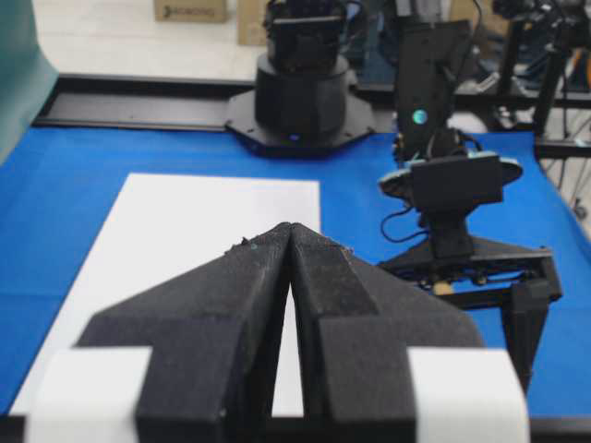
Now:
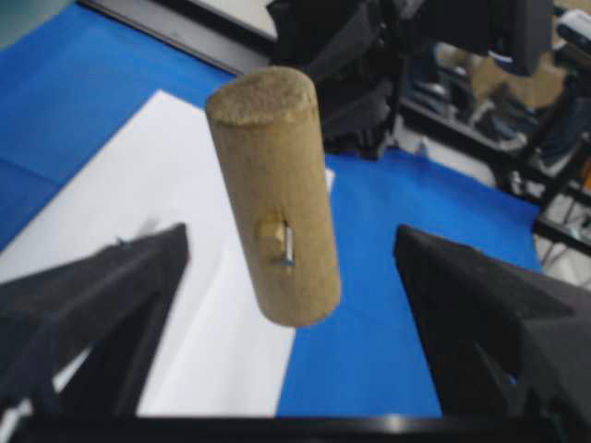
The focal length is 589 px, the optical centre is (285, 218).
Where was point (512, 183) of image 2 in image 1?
[501, 119]
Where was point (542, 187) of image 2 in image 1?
[532, 111]
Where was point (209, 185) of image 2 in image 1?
[201, 241]
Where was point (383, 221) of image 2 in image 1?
[381, 208]
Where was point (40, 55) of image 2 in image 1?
[12, 187]
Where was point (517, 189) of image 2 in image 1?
[508, 123]
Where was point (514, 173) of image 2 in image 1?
[501, 108]
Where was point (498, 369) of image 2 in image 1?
on the gripper
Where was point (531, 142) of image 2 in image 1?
[503, 74]
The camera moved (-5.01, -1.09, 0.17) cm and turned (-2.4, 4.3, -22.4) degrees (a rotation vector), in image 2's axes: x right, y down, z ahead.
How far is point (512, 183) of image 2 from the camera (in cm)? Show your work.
Same point in image 1: (501, 119)
Lens distortion: small
With the camera's turn undone = (501, 119) rotated by (2.4, -4.3, 22.4) degrees = (479, 177)
Shift in x = 479 - 512 = -33 px
Pixels from centre = 479 - 285 = 194 px
Depth = (focal length · move right - pixels from centre · move ahead) / shift = (589 · (-5.01) - 194 · 0.17) / (-33) = (-2950.89 - 32.98) / (-33) = -2983.87 / (-33) = 90.4 cm
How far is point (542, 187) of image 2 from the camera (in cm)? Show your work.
Same point in image 1: (532, 111)
Lens distortion: small
With the camera's turn undone = (532, 111) rotated by (2.4, -4.3, 22.4) degrees = (510, 181)
Shift in x = 510 - 542 = -32 px
Pixels from centre = 510 - 285 = 225 px
Depth = (focal length · move right - pixels from centre · move ahead) / shift = (589 · (-5.01) - 225 · 0.17) / (-32) = (-2950.89 - 38.25) / (-32) = -2989.14 / (-32) = 93.4 cm
